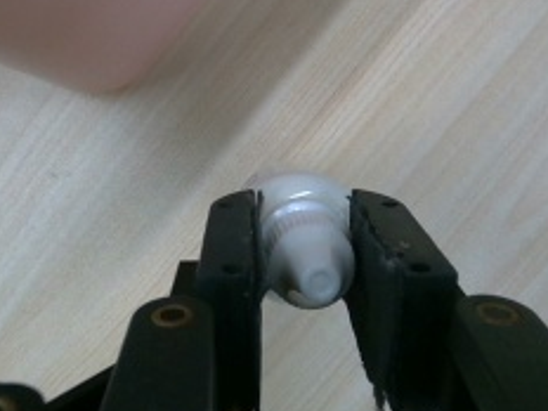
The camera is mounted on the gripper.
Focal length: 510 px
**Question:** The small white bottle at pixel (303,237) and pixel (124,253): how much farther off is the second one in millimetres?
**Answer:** about 96 mm

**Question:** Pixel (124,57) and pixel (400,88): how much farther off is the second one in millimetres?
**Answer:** about 34 mm

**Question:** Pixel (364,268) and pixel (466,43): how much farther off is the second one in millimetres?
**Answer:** about 98 mm

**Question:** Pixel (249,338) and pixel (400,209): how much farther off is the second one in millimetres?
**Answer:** about 24 mm

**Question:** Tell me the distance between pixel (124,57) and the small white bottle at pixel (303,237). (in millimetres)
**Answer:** about 97 mm

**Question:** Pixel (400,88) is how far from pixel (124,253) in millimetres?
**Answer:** about 120 mm

